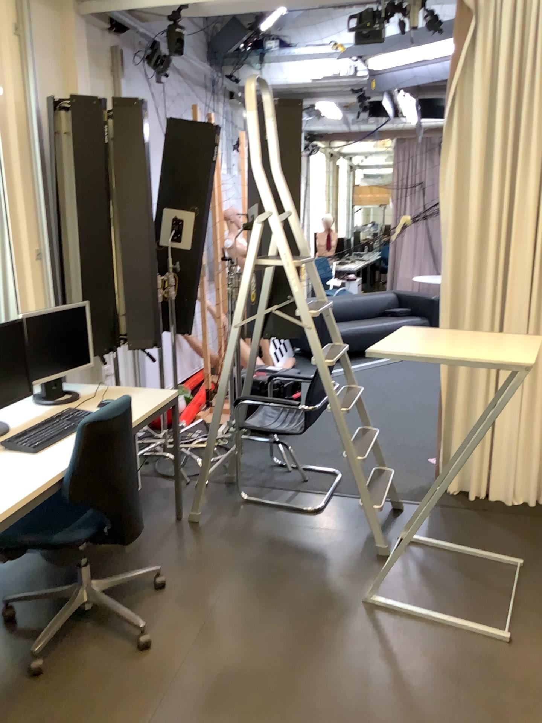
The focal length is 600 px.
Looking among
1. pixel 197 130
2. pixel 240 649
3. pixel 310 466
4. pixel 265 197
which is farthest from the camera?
pixel 310 466

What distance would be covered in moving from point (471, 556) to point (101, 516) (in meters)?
1.71

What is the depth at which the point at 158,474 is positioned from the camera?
3.89 m

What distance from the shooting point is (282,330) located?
350 cm

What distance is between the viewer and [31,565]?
266cm

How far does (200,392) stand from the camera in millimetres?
4703

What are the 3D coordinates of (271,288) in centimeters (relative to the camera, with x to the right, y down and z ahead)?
(1, -36, 334)

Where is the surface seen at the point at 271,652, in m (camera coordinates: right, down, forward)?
(0.00, 1.13, 2.26)

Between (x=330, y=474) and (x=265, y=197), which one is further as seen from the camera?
(x=330, y=474)

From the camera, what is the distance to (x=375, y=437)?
3115 mm

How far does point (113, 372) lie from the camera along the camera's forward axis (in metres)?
3.77

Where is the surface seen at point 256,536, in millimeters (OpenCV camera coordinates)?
(-67, 942, 3090)

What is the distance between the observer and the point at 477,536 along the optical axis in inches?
120

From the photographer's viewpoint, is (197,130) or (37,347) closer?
(37,347)

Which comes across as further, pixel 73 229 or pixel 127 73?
pixel 127 73

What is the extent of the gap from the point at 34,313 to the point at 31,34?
1478 millimetres

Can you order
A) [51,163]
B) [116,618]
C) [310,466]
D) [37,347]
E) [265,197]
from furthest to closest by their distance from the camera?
[310,466] → [51,163] → [265,197] → [37,347] → [116,618]

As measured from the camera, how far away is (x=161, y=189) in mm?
3598

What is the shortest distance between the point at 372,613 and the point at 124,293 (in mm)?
1992

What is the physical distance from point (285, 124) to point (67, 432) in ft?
6.59

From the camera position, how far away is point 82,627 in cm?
242

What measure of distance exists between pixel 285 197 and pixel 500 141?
1130mm

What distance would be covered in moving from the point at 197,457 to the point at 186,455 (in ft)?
0.58
